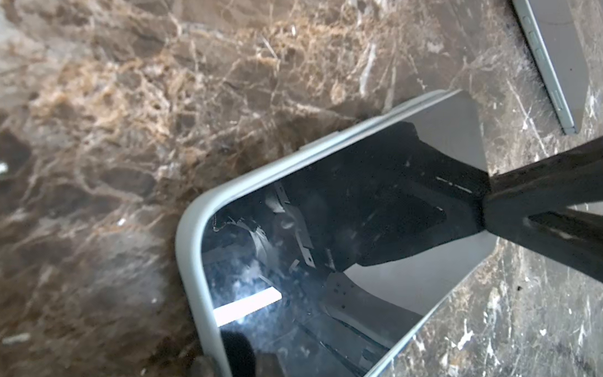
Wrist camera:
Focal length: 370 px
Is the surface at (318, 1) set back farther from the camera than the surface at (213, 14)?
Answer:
yes
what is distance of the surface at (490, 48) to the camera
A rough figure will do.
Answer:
approx. 9 inches
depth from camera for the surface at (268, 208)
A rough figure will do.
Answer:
approx. 4 inches
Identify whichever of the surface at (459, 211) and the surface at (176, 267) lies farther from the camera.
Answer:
the surface at (459, 211)
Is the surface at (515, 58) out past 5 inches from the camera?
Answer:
yes
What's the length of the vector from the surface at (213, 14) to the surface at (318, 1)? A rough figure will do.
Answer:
approx. 2 inches
